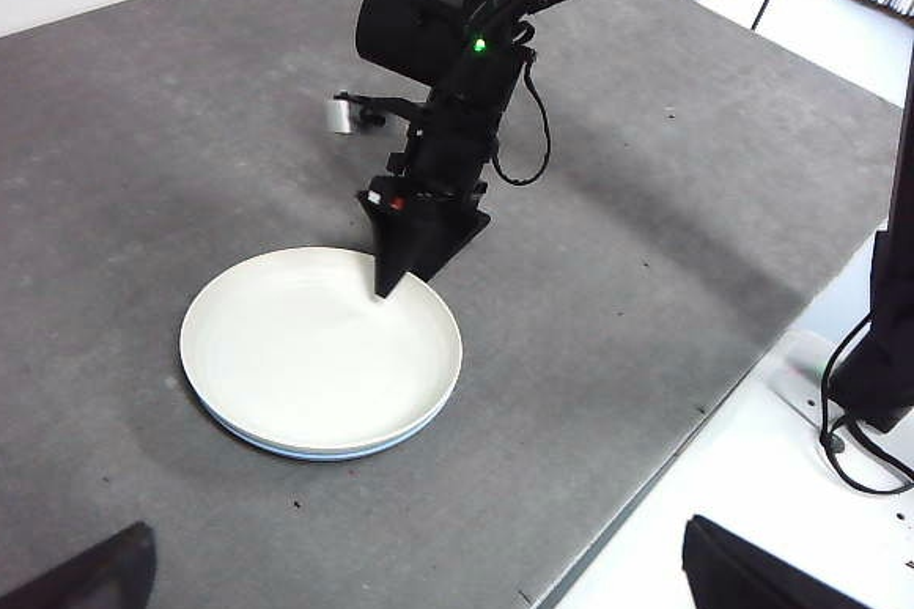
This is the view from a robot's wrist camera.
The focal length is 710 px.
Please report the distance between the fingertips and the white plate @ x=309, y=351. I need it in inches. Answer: 17.1 in
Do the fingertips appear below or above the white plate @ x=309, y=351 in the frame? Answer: below
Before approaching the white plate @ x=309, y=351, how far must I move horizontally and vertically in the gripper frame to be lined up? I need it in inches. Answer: left: 3.5 in, then down: 4.3 in
